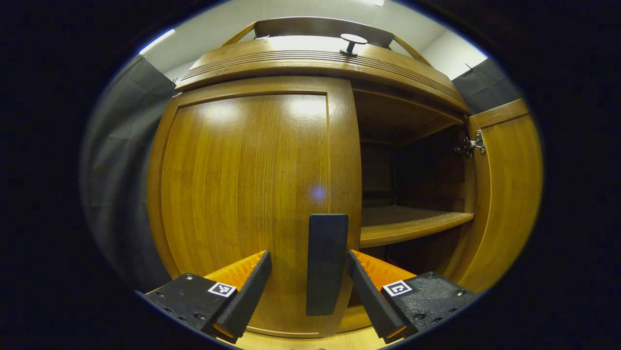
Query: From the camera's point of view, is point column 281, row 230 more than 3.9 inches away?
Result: yes
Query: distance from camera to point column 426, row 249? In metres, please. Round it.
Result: Point column 426, row 249 sits about 0.28 metres away.
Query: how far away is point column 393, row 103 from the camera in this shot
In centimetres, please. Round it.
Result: About 19 centimetres from the camera.
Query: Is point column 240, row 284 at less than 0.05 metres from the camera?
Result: no
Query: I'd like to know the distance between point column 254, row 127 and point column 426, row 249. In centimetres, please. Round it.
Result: My estimate is 48 centimetres.
